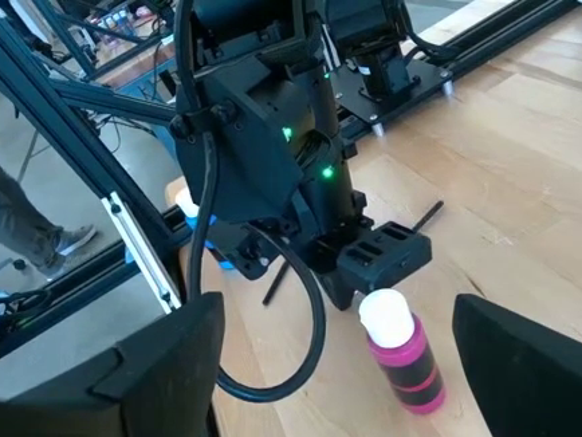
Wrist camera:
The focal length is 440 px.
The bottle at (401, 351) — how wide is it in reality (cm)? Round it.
3 centimeters
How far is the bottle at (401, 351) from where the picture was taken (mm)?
247 millimeters
